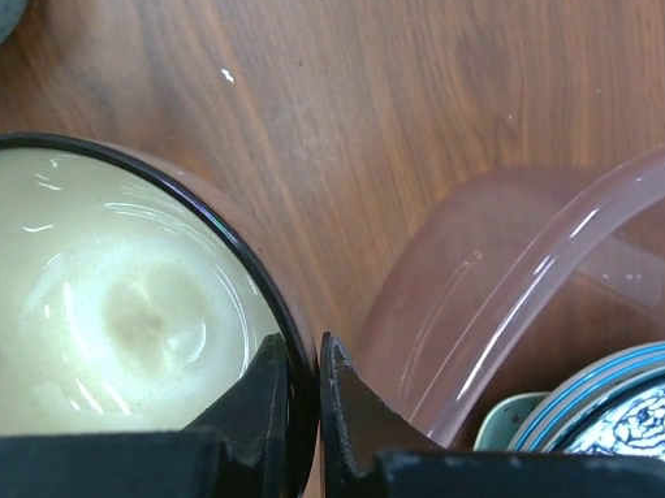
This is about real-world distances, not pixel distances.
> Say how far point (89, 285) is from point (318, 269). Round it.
17 cm
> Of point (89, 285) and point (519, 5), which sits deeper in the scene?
point (519, 5)
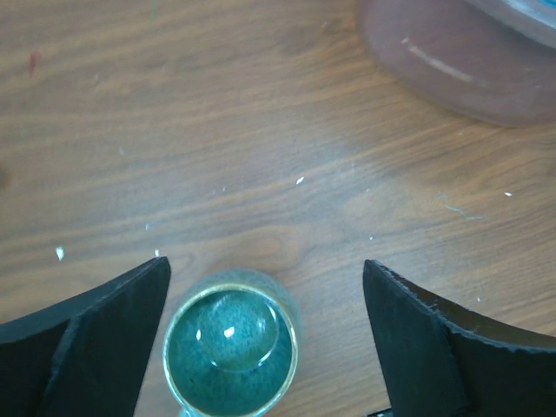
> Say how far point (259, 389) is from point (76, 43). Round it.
36 cm
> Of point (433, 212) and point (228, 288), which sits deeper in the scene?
point (433, 212)
